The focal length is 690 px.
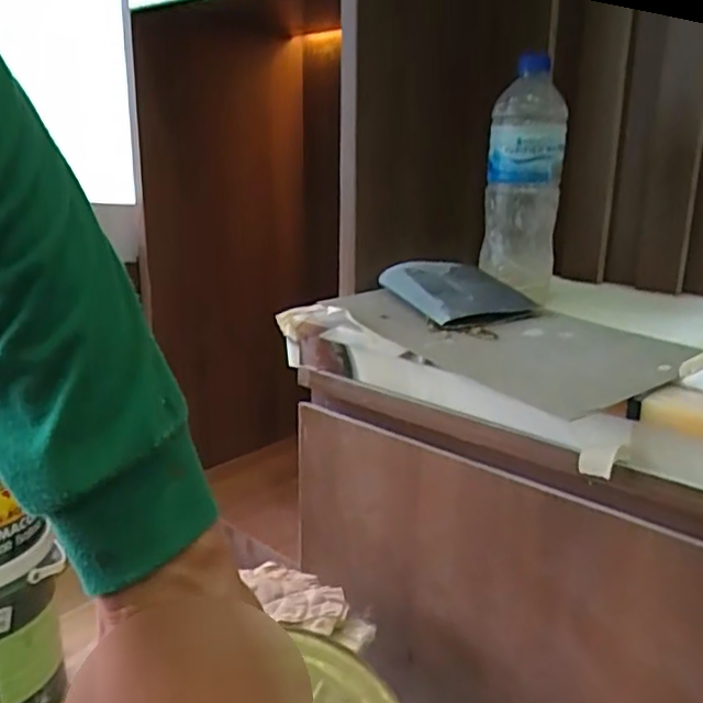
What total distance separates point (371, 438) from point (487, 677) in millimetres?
246

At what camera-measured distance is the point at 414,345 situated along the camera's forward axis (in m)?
0.610

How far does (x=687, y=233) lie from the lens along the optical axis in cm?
88.5

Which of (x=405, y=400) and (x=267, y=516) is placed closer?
(x=405, y=400)

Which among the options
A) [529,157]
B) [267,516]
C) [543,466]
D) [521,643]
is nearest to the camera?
[543,466]

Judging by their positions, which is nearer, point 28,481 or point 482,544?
point 28,481

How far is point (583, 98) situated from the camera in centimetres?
97.0

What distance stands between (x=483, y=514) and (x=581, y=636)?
0.403 ft

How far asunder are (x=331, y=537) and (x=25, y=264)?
23.10 inches

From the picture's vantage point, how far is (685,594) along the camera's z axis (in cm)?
49.4

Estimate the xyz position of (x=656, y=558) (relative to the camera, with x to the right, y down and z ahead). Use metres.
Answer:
(0.223, 0.152, 0.504)

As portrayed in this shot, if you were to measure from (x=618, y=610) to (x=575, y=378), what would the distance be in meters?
0.183

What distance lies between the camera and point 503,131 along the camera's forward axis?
2.479ft

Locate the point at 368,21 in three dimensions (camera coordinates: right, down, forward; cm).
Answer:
(2.1, -39.9, 83.3)

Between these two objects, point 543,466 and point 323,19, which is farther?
point 323,19

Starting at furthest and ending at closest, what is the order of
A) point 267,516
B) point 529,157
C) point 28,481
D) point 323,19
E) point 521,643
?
point 323,19, point 267,516, point 529,157, point 521,643, point 28,481

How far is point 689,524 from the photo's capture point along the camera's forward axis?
1.588 ft

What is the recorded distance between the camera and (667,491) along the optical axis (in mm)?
490

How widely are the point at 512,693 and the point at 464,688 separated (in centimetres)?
5.2

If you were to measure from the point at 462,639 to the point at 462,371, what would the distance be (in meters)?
0.263

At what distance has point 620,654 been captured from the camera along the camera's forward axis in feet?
1.776

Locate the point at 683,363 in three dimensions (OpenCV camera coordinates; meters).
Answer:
(0.248, 0.009, 0.514)

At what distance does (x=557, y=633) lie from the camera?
583 mm
